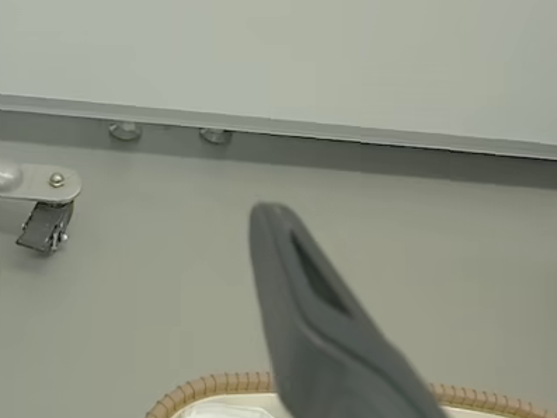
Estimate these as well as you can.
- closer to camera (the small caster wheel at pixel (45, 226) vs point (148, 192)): The small caster wheel at pixel (45, 226)
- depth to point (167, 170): 77.2 cm
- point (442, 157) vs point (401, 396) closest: Point (401, 396)
